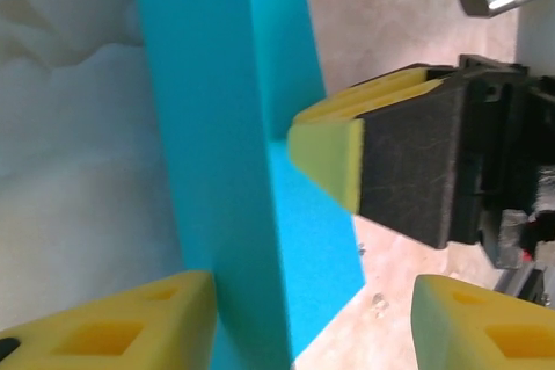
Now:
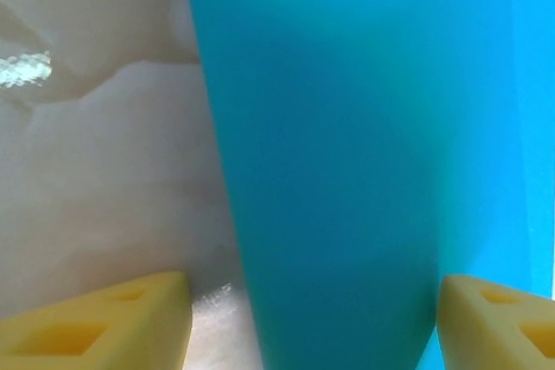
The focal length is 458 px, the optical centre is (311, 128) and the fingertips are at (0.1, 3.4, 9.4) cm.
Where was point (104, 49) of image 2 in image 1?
[90, 35]
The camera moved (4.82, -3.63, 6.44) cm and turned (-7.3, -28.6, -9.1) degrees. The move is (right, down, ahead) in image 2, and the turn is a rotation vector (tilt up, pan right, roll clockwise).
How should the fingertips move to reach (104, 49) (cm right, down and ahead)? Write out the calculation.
In image 1: (90, 35)
Lens distortion: small
Without the rotation = (90, 35) rotated by (7.3, 28.6, 9.1) degrees = (351, -31)
Disparity in x = 351 - 104 = 247 px
Pixels from centre = 351 - 311 = 40 px
Depth = (focal length * move right - pixels from centre * move ahead) / disparity = (458 * 4.82 - 40 * 6.44) / 247 = (2207.56 - 257.6) / 247 = 1949.96 / 247 = 7.9 cm
Right of the camera = (x - centre x) * depth / focal length = (104 - 311) * 7.9 / 458 = -3.6 cm
Down from the camera = (y - centre y) * depth / focal length = (49 - 128) * 7.9 / 458 = -1.4 cm
Offset = (right, down, depth) - fingertips = (-3.6, -1.4, 7.9) - (0.1, 3.4, 9.4) = (-3.7, -4.8, -1.5) cm
Between the fingers? no
